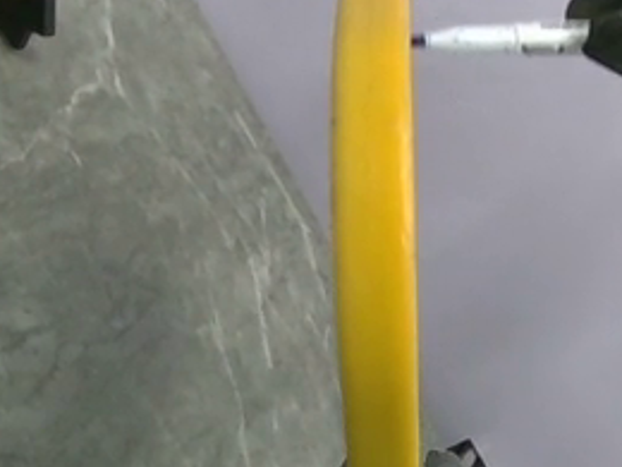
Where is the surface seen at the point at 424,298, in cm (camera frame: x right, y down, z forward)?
(9.3, 5.3, 76.0)

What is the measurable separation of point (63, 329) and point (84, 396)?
32 millimetres

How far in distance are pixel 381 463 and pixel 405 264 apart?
0.018 metres

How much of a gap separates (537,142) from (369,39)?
2.165ft

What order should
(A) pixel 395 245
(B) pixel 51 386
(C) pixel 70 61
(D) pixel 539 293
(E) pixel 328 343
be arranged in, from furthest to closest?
(D) pixel 539 293 > (E) pixel 328 343 > (C) pixel 70 61 > (B) pixel 51 386 > (A) pixel 395 245

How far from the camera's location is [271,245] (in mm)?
642

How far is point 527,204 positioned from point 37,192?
395 millimetres

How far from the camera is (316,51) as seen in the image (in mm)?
762

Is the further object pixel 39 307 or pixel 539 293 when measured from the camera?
pixel 539 293

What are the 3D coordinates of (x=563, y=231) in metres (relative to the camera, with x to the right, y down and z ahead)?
(0.196, -0.003, 0.717)

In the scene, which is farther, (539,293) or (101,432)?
(539,293)

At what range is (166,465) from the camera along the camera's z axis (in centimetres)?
42.7

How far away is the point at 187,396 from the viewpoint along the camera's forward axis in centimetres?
47.0

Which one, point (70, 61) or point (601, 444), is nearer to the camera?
point (70, 61)

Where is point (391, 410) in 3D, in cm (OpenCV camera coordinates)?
(0.7, 1.4, 7.5)

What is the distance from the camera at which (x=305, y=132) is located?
75.7cm

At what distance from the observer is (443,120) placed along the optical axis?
736 millimetres

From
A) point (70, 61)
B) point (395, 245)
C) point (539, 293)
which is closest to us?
point (395, 245)

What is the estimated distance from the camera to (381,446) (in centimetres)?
7.7

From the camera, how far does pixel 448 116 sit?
734mm

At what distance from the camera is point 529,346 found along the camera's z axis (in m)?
0.738

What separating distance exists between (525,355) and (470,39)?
1.608ft

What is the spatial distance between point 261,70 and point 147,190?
0.812ft
